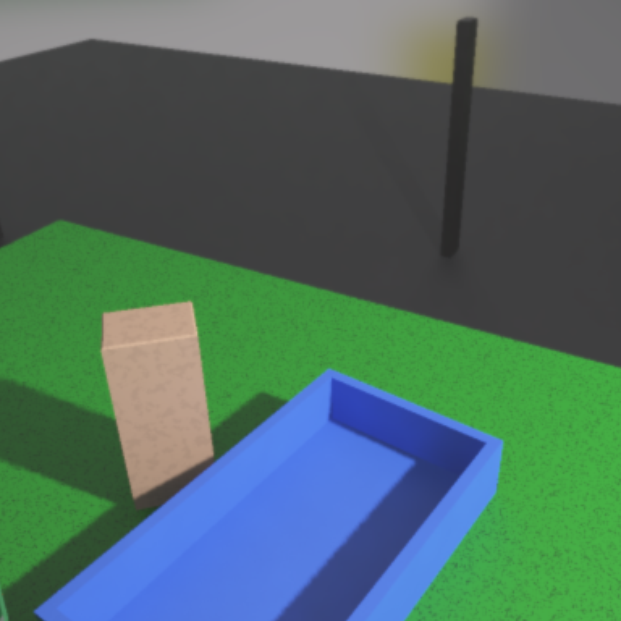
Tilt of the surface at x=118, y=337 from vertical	89°
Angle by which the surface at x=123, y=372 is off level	90°
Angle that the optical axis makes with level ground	31°
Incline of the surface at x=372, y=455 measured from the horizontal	0°
